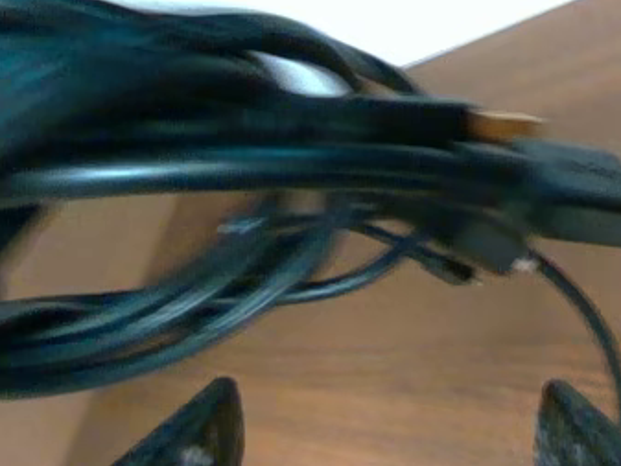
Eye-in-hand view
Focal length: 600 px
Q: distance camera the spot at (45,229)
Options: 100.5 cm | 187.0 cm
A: 100.5 cm
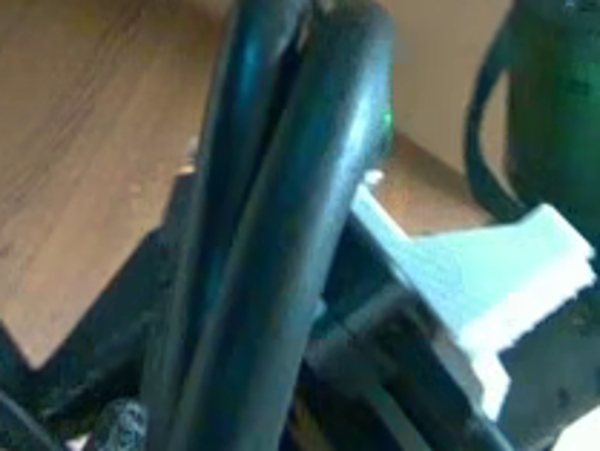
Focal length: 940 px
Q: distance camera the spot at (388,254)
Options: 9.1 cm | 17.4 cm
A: 17.4 cm
